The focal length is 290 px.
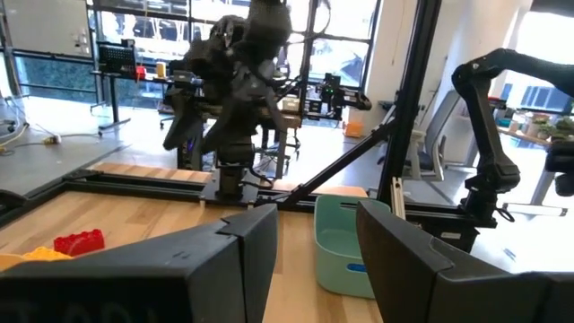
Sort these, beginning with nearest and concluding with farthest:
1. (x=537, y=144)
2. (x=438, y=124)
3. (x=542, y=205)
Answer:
(x=438, y=124), (x=537, y=144), (x=542, y=205)

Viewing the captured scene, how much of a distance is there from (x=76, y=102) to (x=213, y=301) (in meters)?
5.340

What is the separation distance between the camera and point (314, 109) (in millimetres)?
2226

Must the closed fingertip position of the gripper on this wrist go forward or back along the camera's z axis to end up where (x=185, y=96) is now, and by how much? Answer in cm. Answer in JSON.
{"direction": "forward", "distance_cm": 29.3}

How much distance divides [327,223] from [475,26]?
14.154 ft

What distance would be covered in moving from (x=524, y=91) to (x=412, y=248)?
4.798 m

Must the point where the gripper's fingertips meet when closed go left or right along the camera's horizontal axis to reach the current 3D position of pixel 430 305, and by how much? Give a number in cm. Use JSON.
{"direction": "right", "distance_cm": 1.9}

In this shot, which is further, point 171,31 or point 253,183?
point 171,31

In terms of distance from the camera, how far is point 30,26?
3.882 meters

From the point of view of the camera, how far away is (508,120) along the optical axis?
3331mm

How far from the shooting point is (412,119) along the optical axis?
608 mm

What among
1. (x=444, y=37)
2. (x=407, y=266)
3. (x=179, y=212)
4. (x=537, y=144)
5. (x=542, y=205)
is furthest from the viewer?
(x=444, y=37)

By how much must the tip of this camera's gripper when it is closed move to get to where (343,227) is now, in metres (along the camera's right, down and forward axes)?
(0.097, 0.109, 0.478)

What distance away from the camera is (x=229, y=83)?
0.384m

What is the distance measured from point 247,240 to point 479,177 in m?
0.751

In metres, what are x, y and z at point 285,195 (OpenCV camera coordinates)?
(-0.010, 0.073, 0.692)

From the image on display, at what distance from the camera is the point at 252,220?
84 millimetres

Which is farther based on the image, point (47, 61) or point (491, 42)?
point (47, 61)

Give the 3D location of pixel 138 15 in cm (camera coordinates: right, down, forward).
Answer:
(-206.6, -202.6, 392.2)

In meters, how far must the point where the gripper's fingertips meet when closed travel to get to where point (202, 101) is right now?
0.344

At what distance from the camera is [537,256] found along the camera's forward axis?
223.2 cm

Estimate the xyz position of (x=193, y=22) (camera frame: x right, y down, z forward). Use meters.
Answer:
(-1.343, -1.961, 4.002)

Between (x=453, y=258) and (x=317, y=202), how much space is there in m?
0.492

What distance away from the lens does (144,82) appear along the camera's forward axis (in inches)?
161.53

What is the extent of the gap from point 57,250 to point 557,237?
3.528m

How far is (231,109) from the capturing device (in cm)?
35.3

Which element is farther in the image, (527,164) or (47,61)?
(47,61)
